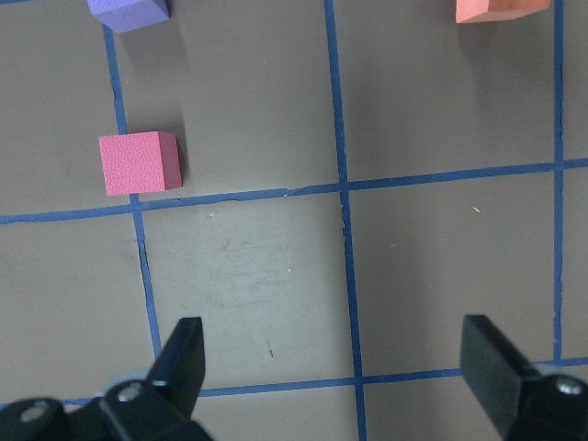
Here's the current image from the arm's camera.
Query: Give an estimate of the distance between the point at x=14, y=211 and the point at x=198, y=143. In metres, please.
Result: 0.232
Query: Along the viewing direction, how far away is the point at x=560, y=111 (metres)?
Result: 0.468
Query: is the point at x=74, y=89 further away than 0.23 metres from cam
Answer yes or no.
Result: Yes
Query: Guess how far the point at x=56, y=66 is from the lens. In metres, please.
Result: 0.469
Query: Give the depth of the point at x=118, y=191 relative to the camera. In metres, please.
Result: 0.430
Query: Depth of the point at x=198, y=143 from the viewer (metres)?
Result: 0.480
